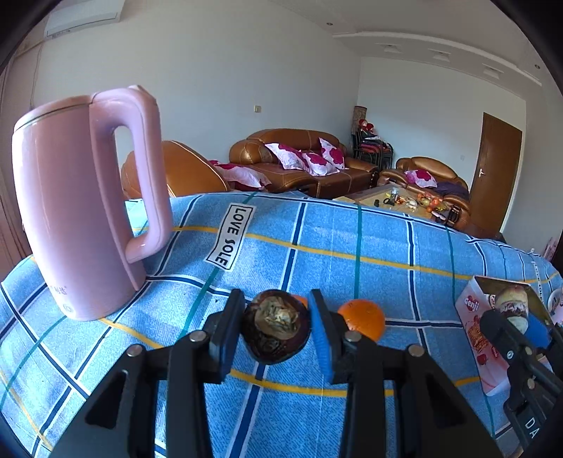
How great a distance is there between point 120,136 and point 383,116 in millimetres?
4218

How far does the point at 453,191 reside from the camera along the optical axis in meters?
2.324

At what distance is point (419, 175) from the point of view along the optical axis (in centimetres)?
262.1

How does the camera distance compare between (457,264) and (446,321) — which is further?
(457,264)

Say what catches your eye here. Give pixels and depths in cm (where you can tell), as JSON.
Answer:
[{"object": "tall pink kettle", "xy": [81, 211]}, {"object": "blue checked cloth", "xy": [317, 240], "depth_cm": 25.8}, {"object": "dark brown round fruit", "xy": [276, 328], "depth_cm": 9.4}]

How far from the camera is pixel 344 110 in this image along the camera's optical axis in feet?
10.971

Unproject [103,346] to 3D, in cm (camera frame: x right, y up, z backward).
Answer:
(-15.8, -9.6, -13.3)

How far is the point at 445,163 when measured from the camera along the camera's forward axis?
9.028 ft

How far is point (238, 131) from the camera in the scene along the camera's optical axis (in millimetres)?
2226

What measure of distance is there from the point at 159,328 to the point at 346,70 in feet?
14.735

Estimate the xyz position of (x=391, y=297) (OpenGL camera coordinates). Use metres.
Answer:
(0.133, -0.064, -0.214)

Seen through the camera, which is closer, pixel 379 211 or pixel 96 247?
pixel 96 247

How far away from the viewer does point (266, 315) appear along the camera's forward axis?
9.8cm

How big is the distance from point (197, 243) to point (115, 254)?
0.351ft

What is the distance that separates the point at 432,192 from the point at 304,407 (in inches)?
128.30

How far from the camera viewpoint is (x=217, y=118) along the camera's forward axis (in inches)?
77.82

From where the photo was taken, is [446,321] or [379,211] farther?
[379,211]

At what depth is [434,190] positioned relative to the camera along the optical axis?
8.091 feet
